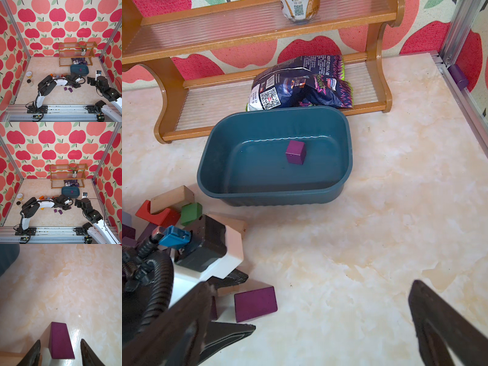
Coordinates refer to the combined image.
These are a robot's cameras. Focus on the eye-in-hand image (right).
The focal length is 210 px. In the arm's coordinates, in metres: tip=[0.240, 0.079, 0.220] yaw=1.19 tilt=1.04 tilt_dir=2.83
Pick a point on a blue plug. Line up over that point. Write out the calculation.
Blue plug: pixel (174, 237)
Going straight down, the gripper lands at: (327, 310)
Error right in the picture ≈ -0.130 m
Error up in the picture ≈ 0.047 m
Picture right, in the arm's axes = (cos(yaw), sin(yaw)) = (cos(1.19), sin(1.19)) = (0.372, 0.928)
Picture up, in the arm's axes = (-sin(yaw), cos(yaw)) = (-0.928, 0.372)
Move = error right * picture right + error up * picture up = -0.130 * (0.372, 0.928) + 0.047 * (-0.928, 0.372) = (-0.092, -0.103) m
Goal = tip + move = (0.240, 0.079) + (-0.092, -0.103) = (0.148, -0.024) m
Length of the move = sqrt((-0.092)^2 + (-0.103)^2) = 0.138 m
Lined up already (within 0.02 m)? 0.138 >= 0.02, so no
